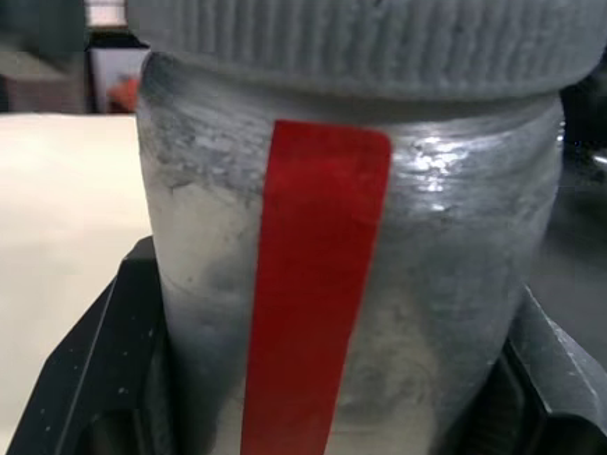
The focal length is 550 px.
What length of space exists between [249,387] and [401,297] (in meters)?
0.020

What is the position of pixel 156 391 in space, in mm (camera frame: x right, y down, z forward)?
(-17, 19, 62)

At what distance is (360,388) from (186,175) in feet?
0.096

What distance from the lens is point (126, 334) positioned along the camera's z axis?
0.208 ft

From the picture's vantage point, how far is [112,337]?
63 mm

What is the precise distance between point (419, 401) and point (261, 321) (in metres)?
0.021

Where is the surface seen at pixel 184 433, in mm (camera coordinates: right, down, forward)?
(-16, 27, 71)

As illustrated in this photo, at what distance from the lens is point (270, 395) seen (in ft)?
0.199

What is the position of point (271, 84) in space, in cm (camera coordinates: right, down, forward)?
(-0.3, -1.3, 5.1)

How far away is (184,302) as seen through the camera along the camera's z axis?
0.197 ft

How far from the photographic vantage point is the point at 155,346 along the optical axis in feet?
0.207

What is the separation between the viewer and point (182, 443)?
0.073m

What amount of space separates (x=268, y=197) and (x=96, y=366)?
0.091 feet

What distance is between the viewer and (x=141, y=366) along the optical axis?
0.197 feet

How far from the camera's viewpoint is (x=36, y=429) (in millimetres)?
56

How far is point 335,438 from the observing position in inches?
2.50
